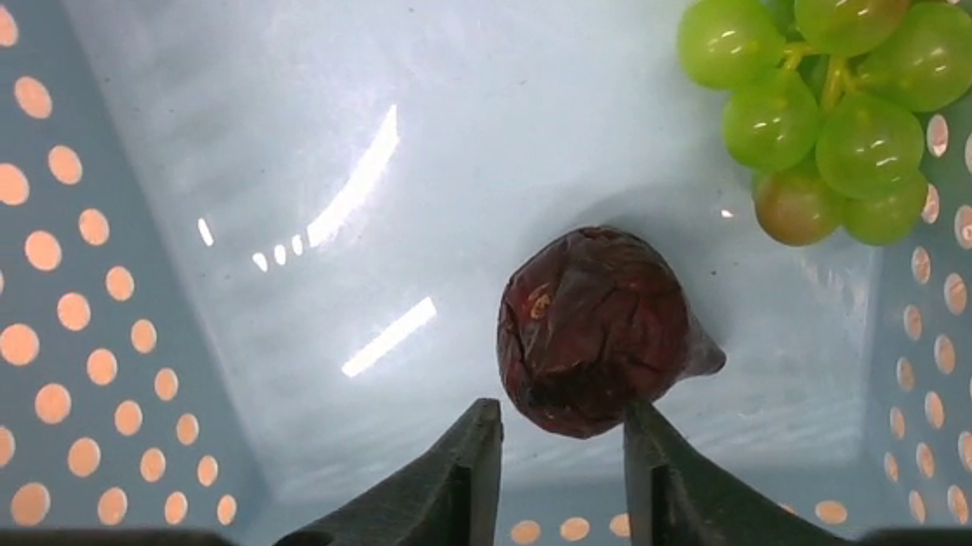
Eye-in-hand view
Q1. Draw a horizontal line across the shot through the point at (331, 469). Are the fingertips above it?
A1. yes

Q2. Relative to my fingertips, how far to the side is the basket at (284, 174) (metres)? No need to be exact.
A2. 0.07 m to the left

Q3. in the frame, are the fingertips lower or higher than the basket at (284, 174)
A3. lower

